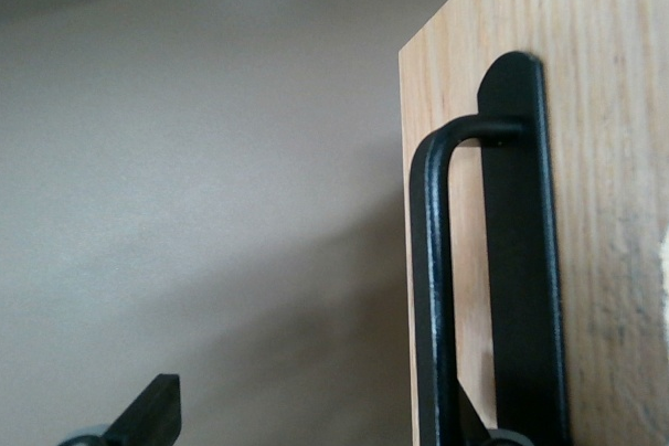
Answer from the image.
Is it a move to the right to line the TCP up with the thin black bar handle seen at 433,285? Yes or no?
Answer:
yes
